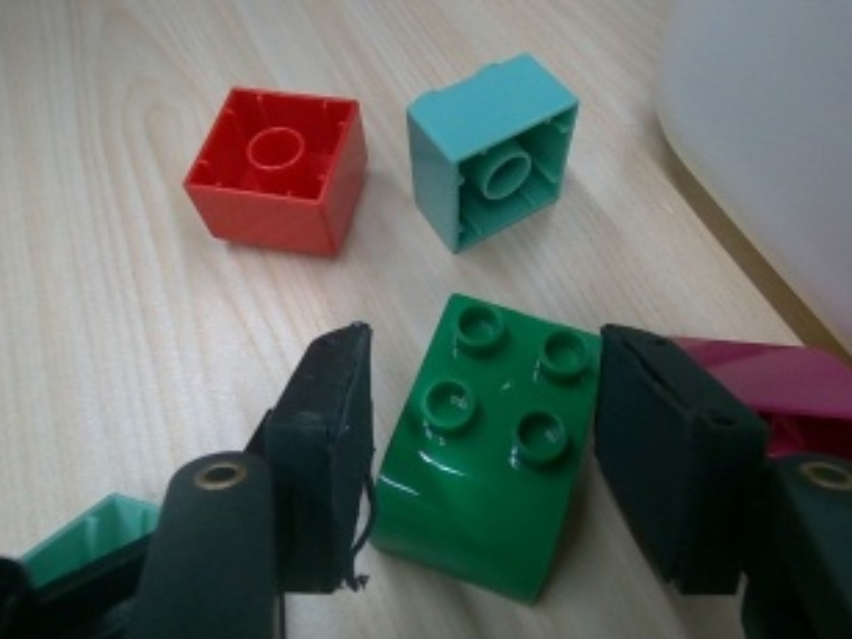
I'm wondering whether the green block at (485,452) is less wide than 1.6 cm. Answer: no
